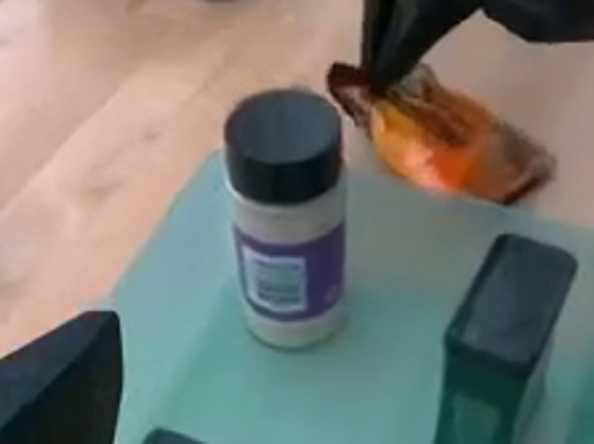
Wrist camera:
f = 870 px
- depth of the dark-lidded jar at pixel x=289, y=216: 32.4 cm
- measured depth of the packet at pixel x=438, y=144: 43.6 cm
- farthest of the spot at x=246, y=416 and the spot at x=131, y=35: The spot at x=131, y=35
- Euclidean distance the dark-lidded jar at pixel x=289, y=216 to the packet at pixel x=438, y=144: 13.9 cm
